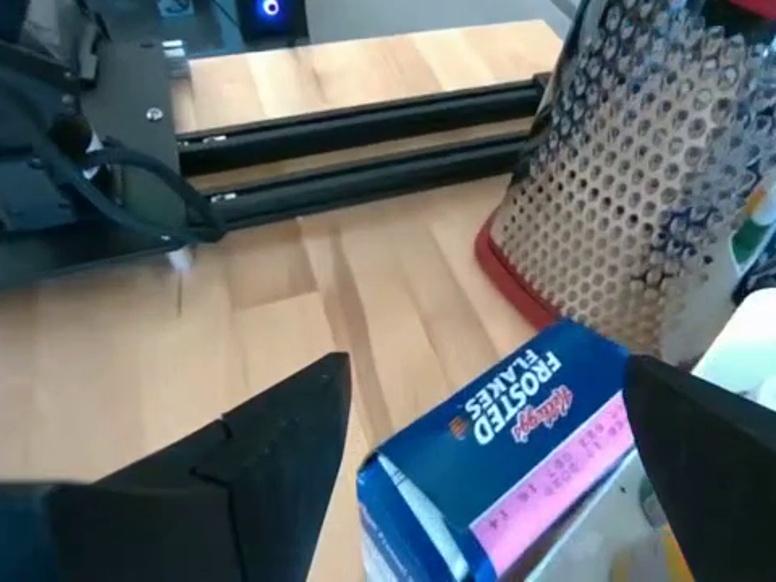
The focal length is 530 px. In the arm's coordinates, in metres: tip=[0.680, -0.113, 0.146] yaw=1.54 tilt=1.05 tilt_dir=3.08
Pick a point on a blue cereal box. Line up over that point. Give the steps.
Blue cereal box: at (469, 484)
Going straight down, the gripper lands at: (480, 430)
Error right in the image ≈ -0.003 m
Error up in the image ≈ -0.013 m
Image right, in the arm's axes = (cos(yaw), sin(yaw)) = (cos(1.54), sin(1.54)) = (0.031, 1.000)
Image up, in the arm's axes = (-sin(yaw), cos(yaw)) = (-1.000, 0.031)
Move = error right × image right + error up × image up = -0.003 × (0.031, 1.000) + (-0.013) × (-1.000, 0.031) = (0.013, -0.003) m
New position = tip + move = (0.680, -0.113) + (0.013, -0.003) = (0.693, -0.116) m
Distance to move = √(0.013² + (-0.003)²) = 0.013 m
Lined up before moving (within 0.02 m)? 0.013 < 0.02, so yes
